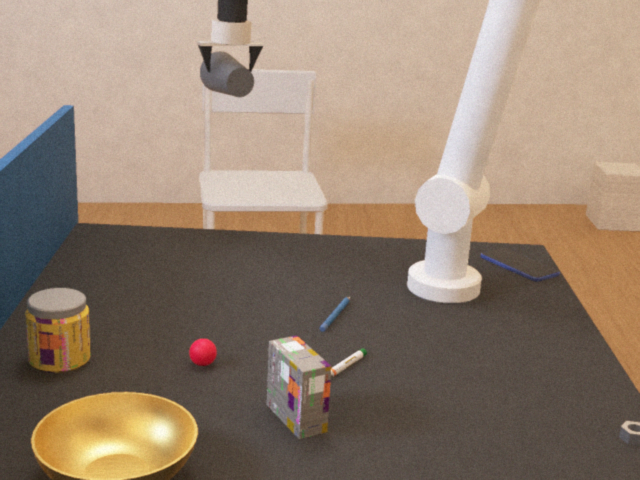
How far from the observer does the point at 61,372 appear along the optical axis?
4.417 ft

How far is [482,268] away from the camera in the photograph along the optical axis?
5.961 feet

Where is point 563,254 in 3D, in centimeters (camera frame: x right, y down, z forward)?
(110.4, 6.6, 425.8)

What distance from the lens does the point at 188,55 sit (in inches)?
173.81

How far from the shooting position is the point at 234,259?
1.793 m

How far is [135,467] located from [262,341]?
384 millimetres

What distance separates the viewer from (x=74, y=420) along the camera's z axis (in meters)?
1.163

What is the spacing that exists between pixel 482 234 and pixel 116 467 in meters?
3.490

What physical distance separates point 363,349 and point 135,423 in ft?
1.308

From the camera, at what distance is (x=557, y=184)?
194.10 inches

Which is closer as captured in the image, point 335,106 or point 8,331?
point 8,331

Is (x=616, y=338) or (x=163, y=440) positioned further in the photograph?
(x=616, y=338)

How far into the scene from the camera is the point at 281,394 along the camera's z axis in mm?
1246

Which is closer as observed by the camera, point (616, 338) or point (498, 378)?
point (498, 378)

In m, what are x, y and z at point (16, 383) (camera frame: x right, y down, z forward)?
(-0.424, 0.200, 1.313)

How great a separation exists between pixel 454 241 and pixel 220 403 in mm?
552

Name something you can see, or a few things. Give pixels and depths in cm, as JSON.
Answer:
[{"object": "bowl", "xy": [115, 438], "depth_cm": 117.5}, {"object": "box", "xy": [298, 386], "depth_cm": 119.8}]

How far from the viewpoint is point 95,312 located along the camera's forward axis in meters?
1.541
